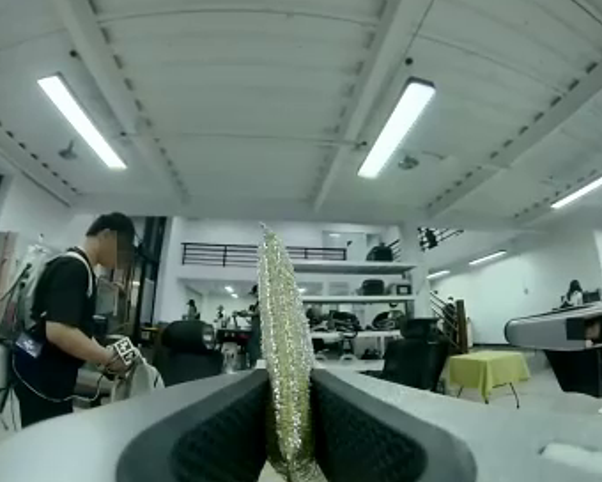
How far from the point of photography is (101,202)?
3877mm

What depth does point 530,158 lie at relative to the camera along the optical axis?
2963 mm

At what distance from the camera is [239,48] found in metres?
1.764

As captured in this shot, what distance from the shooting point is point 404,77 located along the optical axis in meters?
2.014

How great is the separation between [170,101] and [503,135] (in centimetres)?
363.0

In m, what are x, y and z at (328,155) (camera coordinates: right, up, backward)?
(0.330, 1.026, -3.115)

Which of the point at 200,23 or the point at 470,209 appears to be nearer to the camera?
the point at 200,23

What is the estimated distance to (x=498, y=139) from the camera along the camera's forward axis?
8.829 ft

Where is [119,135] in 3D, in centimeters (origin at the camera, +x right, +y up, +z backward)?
(-204.7, 119.0, -257.6)

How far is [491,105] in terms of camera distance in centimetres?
221.8

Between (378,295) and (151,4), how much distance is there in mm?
3826

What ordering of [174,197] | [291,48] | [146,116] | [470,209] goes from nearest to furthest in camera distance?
1. [291,48]
2. [146,116]
3. [174,197]
4. [470,209]

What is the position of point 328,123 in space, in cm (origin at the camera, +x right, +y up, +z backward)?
(28.3, 120.3, -260.4)

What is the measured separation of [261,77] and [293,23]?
1.806 feet

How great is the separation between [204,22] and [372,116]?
5.681 ft

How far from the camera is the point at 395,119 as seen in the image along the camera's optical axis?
1987mm

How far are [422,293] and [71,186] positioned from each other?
5818mm

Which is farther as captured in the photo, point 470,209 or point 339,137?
point 470,209

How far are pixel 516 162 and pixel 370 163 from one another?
1984mm

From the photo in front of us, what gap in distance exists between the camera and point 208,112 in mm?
2388

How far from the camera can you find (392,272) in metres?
3.863

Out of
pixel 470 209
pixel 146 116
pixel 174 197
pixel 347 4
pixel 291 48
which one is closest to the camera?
pixel 347 4

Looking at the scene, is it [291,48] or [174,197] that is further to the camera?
[174,197]
